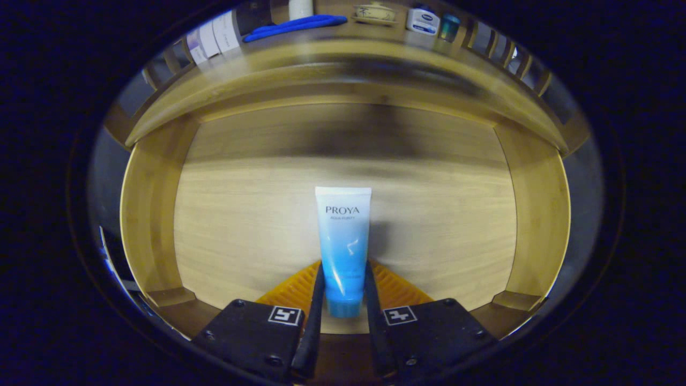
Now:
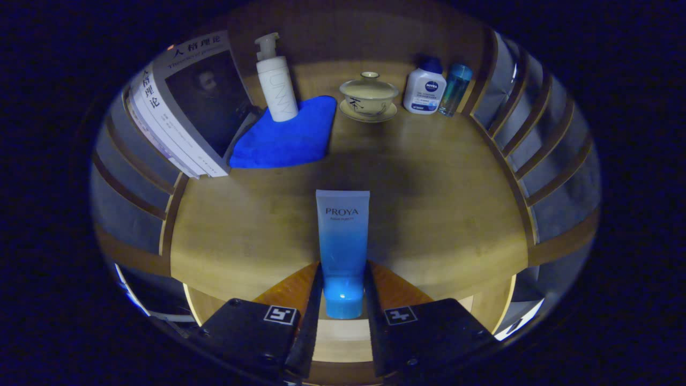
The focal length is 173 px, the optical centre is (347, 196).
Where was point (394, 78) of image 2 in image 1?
[396, 10]
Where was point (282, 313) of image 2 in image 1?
on the gripper
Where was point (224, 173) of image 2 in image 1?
[236, 46]
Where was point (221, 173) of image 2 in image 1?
[233, 46]
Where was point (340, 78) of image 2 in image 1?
[353, 6]
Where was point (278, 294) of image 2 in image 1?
on the gripper
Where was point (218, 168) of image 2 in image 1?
[235, 41]
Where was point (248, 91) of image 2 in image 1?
out of view
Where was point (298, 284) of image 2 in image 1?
on the gripper
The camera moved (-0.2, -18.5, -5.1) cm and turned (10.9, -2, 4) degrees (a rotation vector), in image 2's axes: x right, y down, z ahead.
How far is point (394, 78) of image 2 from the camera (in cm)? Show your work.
Match in image 1: (396, 10)
Lens distortion: too large to triangulate
Depth: about 20.7 cm
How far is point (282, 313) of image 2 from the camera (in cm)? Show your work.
Match in image 1: it moves with the camera, so can't triangulate
Depth: about 5.8 cm
